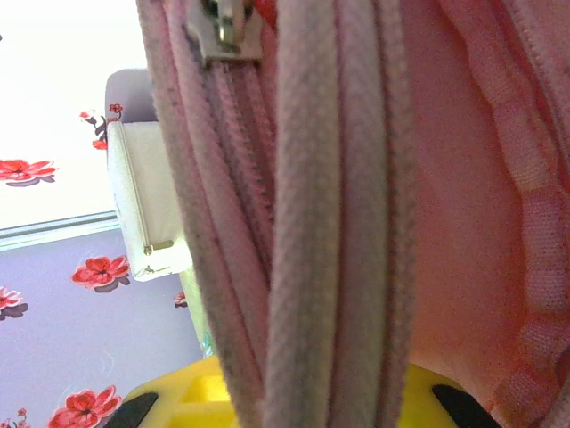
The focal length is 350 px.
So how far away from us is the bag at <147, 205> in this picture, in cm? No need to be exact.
The camera is separated from the bag at <147, 205> by 47 cm.
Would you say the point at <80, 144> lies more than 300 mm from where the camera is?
Yes.
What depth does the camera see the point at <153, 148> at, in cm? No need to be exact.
The point at <153, 148> lies at roughly 50 cm from the camera.
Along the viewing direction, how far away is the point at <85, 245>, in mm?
From the lens, the point at <85, 245> is about 783 mm away.
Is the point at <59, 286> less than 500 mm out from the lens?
No.
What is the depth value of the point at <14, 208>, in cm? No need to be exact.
The z-distance from the camera to the point at <14, 208> is 67 cm.
